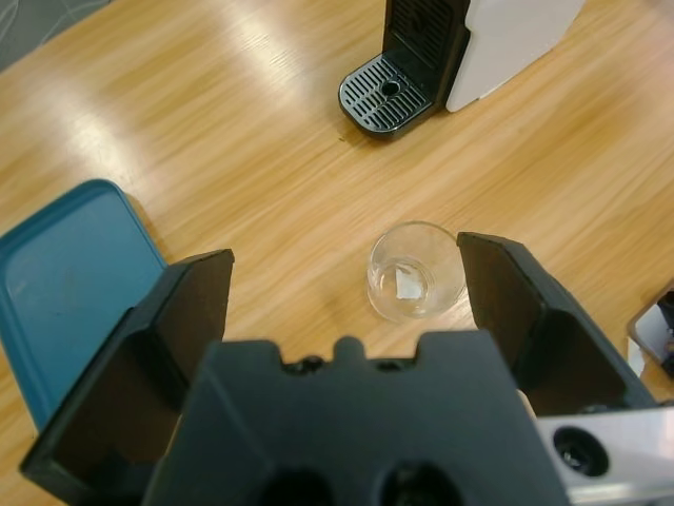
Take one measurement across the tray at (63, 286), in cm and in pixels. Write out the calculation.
Real size ~ 19.0 cm
Edge pixels: (6, 353), (127, 199)
Size in the image = sqrt((127 - 6)**2 + (353 - 199)**2) = 196 px
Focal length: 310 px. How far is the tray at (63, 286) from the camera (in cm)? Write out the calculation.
Depth = focal length * real size / size in the image = 310 * 19.0 / 196 = 30.1 cm
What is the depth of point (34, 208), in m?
0.334
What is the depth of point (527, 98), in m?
0.349
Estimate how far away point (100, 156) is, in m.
0.347
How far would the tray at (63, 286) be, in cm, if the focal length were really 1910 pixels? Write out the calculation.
Depth = focal length * real size / size in the image = 1910 * 19.0 / 196 = 185.2 cm
